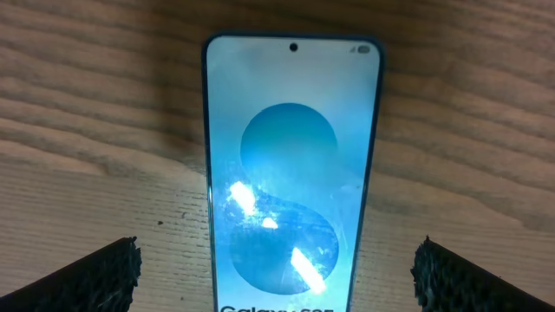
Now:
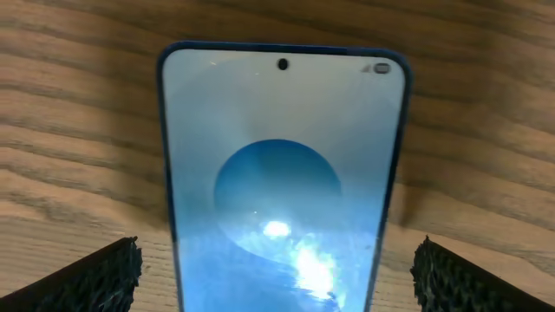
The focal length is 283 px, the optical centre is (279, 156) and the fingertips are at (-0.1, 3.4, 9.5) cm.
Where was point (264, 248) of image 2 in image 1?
[278, 190]
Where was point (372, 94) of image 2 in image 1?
[357, 69]
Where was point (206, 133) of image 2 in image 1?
[237, 99]
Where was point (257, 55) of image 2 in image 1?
[275, 41]
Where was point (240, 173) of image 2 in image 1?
[261, 131]
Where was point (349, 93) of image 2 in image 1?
[341, 68]
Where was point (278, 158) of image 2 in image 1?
[290, 117]
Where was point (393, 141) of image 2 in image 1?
[374, 104]
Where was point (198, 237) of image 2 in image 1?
[228, 186]
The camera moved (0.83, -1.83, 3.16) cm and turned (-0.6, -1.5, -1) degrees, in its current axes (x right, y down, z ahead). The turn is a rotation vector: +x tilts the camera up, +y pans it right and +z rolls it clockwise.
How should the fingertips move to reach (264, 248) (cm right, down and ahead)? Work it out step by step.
Match in image 1: (278, 190)
Lens distortion: small
Without the rotation = (278, 190) rotated by (0.6, 1.5, 1) degrees = (285, 187)
Parallax in y = 187 - 248 = -61 px
Pixels from centre = 187 - 156 = 31 px
Depth = (focal length * move down - pixels from centre * move ahead) / parallax = (283 * (-1.83) - 31 * 3.16) / (-61) = (-517.89 - 97.96) / (-61) = -615.85 / (-61) = 10.1 cm
Right of the camera = (x - centre x) * depth / focal length = (264 - 279) * 10.1 / 283 = -0.5 cm
Down from the camera = (y - centre y) * depth / focal length = (248 - 156) * 10.1 / 283 = 3.3 cm
From the fingertips = (right, down, depth) - fingertips = (-0.5, 3.3, 10.1) - (-0.1, 3.4, 9.5) = (-0.4, -0.1, 0.6) cm
Between the fingers? maybe
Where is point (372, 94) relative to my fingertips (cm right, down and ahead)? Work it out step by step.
Match in image 1: (357, 69)
Lens distortion: small
Without the rotation = (357, 69) rotated by (0.6, 1.5, 1) degrees = (367, 67)
Parallax in y = 67 - 94 = -27 px
Pixels from centre = 67 - 156 = -89 px
Depth = (focal length * move down - pixels from centre * move ahead) / parallax = (283 * (-1.83) - (-89) * 3.16) / (-27) = (-517.89 - (-281.24)) / (-27) = -236.65 / (-27) = 8.8 cm
Right of the camera = (x - centre x) * depth / focal length = (372 - 279) * 8.8 / 283 = 2.9 cm
Down from the camera = (y - centre y) * depth / focal length = (94 - 156) * 8.8 / 283 = -1.9 cm
From the fingertips = (right, down, depth) - fingertips = (2.9, -1.9, 8.8) - (-0.1, 3.4, 9.5) = (3.0, -5.3, -0.7) cm
Between the fingers? no
